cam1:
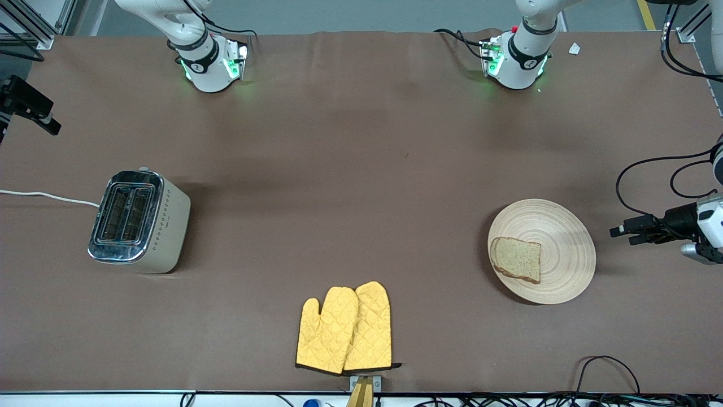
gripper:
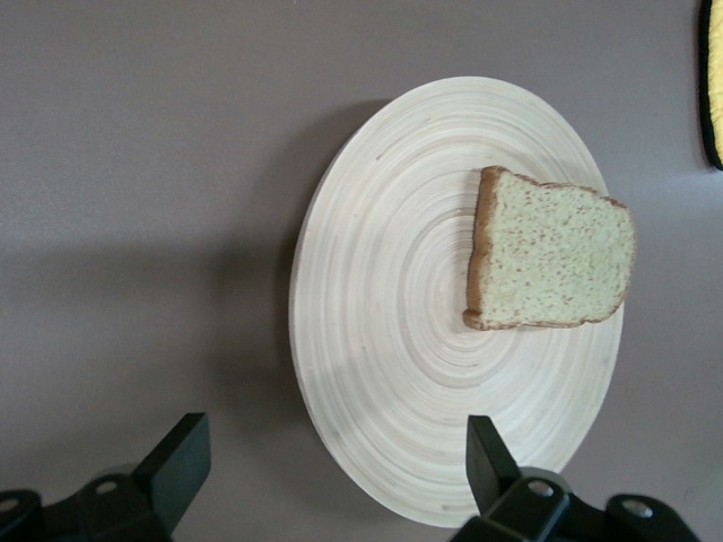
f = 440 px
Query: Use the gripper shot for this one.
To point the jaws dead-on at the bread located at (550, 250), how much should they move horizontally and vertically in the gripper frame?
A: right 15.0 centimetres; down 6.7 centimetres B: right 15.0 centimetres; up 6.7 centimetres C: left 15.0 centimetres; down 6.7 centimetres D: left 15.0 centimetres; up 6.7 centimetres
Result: B
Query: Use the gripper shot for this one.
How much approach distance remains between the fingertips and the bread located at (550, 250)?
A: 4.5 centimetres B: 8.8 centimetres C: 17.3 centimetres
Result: C
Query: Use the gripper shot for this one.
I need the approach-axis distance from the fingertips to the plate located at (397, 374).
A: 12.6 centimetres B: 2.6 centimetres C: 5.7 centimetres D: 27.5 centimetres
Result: A
